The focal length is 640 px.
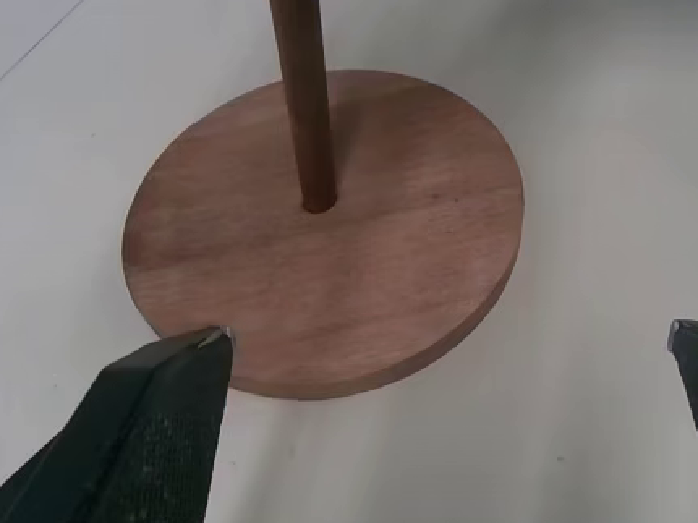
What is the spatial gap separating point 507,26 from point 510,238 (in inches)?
4.79

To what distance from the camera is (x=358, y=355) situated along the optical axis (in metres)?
0.188

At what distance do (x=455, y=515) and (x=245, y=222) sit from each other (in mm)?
119

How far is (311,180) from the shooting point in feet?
0.695

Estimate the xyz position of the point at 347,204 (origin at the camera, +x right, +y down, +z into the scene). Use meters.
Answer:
(0.000, -0.019, 0.221)

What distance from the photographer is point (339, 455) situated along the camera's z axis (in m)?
0.181

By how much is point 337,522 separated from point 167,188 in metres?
0.136

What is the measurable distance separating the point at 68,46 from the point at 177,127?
0.097 meters

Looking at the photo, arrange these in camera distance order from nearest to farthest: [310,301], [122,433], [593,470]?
1. [122,433]
2. [593,470]
3. [310,301]

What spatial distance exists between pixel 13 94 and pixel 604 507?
305mm

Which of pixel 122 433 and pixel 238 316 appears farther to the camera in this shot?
pixel 238 316

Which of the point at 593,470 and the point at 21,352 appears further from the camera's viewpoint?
the point at 21,352

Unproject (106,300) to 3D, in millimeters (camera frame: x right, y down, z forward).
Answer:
(-84, 14, 229)

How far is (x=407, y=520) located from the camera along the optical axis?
168 mm

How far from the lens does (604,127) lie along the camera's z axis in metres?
0.234

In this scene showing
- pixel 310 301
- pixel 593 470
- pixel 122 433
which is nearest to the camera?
pixel 122 433

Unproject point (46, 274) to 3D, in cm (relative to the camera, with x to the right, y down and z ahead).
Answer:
(-11.0, 0.5, 24.1)

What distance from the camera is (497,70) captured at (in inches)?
10.29

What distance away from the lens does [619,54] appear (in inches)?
10.02

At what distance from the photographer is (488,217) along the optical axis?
0.682ft

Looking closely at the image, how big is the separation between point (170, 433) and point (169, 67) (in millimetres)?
258

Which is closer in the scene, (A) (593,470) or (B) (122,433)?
(B) (122,433)

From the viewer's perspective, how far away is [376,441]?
182 millimetres
